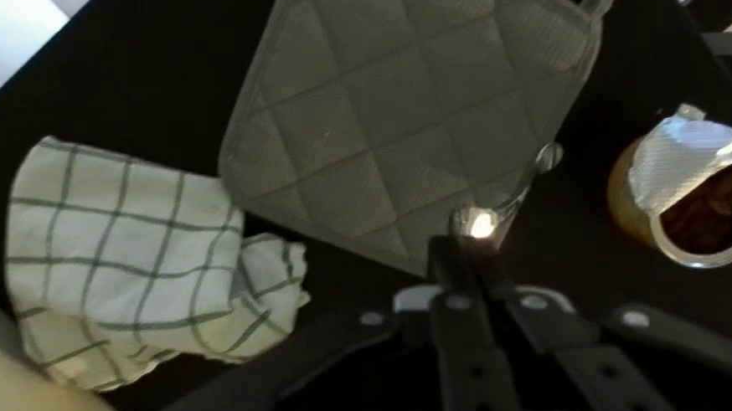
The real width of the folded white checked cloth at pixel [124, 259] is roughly 20 cm.
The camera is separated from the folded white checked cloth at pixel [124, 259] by 39 cm.
